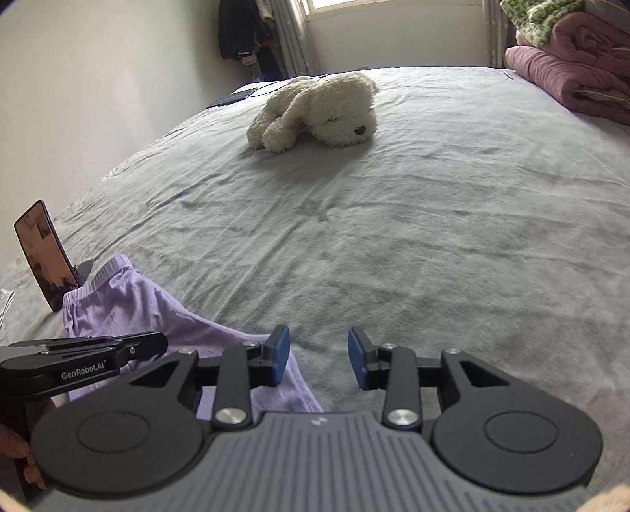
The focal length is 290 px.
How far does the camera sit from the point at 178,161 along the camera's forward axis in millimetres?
664

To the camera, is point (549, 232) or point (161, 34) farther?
point (161, 34)

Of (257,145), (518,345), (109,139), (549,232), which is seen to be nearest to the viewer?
(518,345)

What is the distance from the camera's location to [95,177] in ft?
4.365

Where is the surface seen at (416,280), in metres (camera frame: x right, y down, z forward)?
(0.078, 0.015, 0.220)

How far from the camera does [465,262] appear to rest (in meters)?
0.220

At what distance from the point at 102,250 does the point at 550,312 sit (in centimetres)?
59.6

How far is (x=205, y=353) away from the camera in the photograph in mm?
206

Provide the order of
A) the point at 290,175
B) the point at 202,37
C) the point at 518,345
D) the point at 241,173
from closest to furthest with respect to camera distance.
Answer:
the point at 518,345 < the point at 290,175 < the point at 241,173 < the point at 202,37

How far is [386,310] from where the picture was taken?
20.7 cm

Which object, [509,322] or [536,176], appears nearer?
[509,322]

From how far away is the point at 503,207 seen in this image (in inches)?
10.13

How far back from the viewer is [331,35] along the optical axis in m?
1.903

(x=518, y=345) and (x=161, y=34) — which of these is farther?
(x=161, y=34)

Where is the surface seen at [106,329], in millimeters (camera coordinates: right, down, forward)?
(-217, 71, 240)

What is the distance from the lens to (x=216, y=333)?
215 mm

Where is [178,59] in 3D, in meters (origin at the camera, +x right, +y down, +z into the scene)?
(-1.027, -1.493, 1.606)

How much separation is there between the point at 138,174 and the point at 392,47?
6.951 feet

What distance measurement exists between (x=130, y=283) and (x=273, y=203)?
0.198 meters

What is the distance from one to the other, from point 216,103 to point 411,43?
61.70 inches

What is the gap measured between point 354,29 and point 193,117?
1586 mm

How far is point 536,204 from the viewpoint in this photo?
0.815 ft

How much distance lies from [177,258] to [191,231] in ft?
0.185
